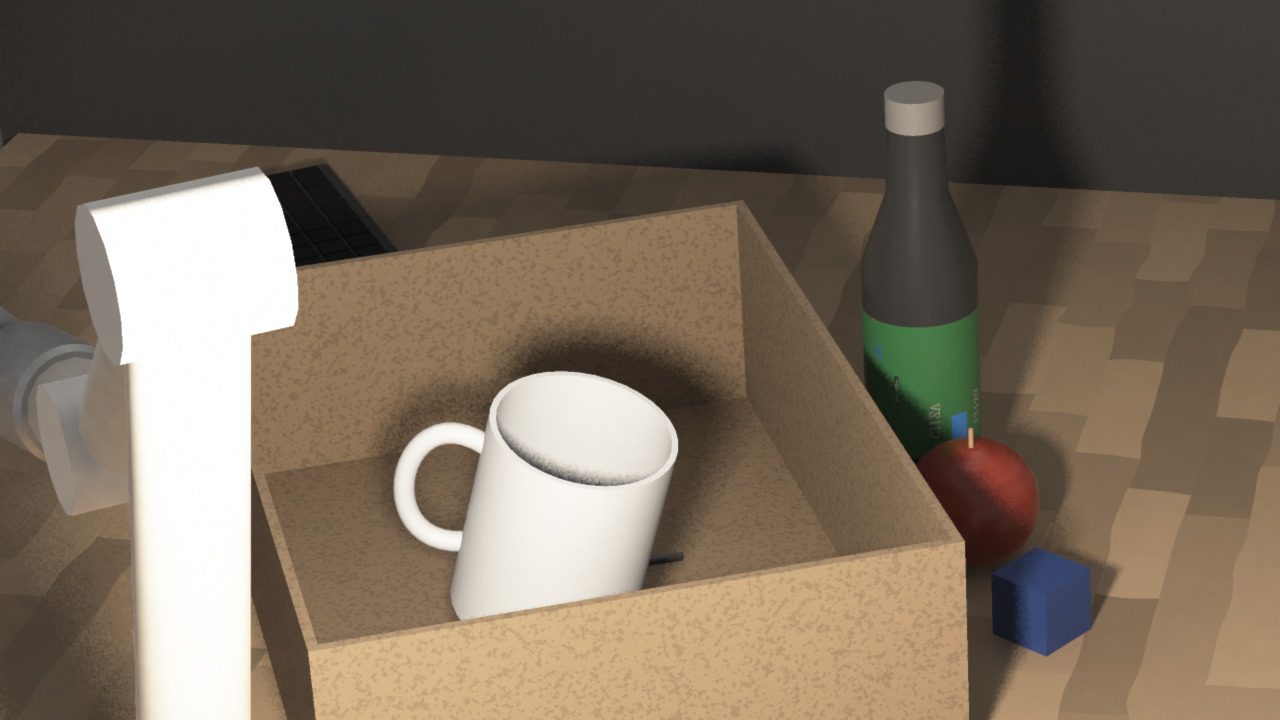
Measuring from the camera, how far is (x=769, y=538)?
1986 millimetres

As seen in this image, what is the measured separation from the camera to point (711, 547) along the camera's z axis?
6.501 feet

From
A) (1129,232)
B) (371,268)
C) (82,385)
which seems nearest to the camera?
(82,385)

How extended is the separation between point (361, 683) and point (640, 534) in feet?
0.50

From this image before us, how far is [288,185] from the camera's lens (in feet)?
7.87

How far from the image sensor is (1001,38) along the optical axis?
233.1 cm

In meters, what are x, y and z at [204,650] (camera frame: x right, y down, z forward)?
(-0.167, 0.111, 1.474)

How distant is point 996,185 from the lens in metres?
2.38

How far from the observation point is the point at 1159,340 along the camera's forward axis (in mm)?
2171

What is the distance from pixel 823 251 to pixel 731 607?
61.3cm

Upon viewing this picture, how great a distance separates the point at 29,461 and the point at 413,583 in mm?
275

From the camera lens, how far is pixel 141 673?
149.7 centimetres

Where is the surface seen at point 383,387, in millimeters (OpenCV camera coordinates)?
(-139, 15, 2078)

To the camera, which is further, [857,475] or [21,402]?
[857,475]

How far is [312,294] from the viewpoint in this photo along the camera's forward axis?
204.5 centimetres

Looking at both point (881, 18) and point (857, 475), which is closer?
point (857, 475)

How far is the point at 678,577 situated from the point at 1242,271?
47.0 centimetres

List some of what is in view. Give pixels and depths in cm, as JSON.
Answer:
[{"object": "block", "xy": [1041, 601], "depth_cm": 185.9}, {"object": "mug", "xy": [540, 514], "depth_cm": 173.6}]
